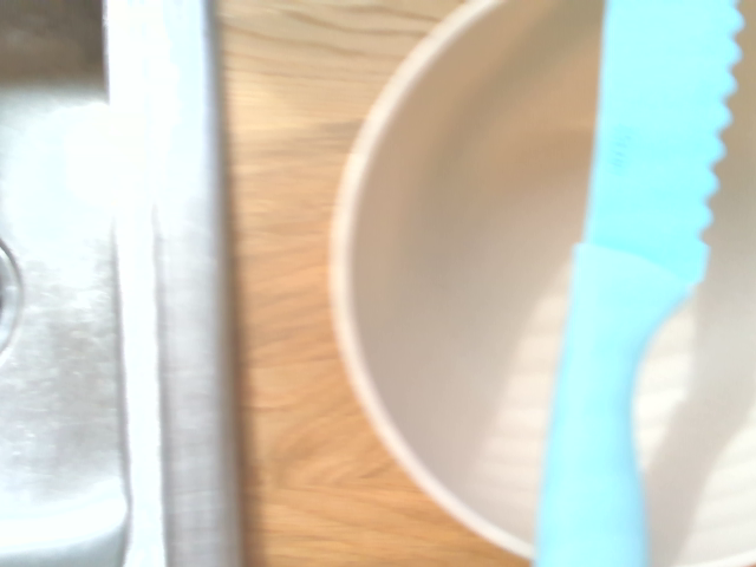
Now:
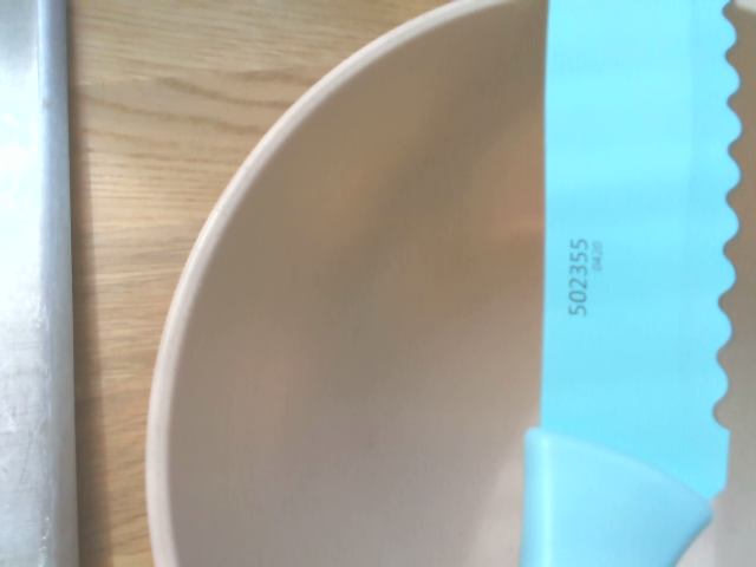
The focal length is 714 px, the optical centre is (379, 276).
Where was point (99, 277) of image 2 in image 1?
[240, 167]
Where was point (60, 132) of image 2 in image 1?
[209, 53]
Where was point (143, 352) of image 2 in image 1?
[273, 225]
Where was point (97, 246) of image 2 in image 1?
[238, 144]
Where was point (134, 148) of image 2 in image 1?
[264, 67]
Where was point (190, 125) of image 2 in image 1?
[307, 50]
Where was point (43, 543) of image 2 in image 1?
[207, 359]
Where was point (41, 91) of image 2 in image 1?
[194, 19]
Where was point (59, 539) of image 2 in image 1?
[218, 356]
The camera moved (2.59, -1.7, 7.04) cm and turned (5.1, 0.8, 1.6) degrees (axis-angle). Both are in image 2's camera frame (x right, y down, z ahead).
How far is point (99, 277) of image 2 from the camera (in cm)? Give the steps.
Match in image 1: (240, 167)
Lens distortion: small
Corrected for the turn = (240, 167) rotated by (-5.1, -0.8, -1.6) degrees = (229, 235)
Parallax in x = 229 - 99 = 130 px
Pixels from centre = 229 - 379 = -150 px
Depth = (focal length * move right - pixels from centre * move ahead) / parallax = (714 * 2.59 - (-150) * 7.04) / 130 = (1849.26 - (-1056)) / 130 = 2905.26 / 130 = 22.3 cm
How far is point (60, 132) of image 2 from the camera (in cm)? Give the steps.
Match in image 1: (209, 53)
Lens distortion: small
Corrected for the turn = (209, 53) rotated by (-5.1, -0.8, -1.6) degrees = (197, 125)
Parallax in x = 197 - 60 = 137 px
Pixels from centre = 197 - 379 = -182 px
Depth = (focal length * move right - pixels from centre * move ahead) / parallax = (714 * 2.59 - (-182) * 7.04) / 137 = (1849.26 - (-1281.28)) / 137 = 3130.54 / 137 = 22.9 cm
